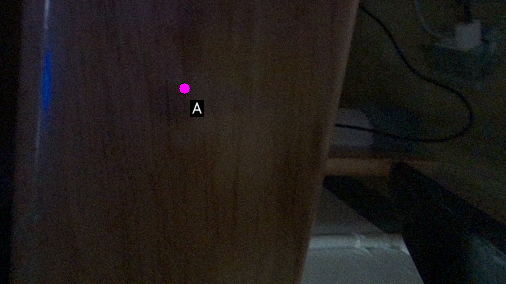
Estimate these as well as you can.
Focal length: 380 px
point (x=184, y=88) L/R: left
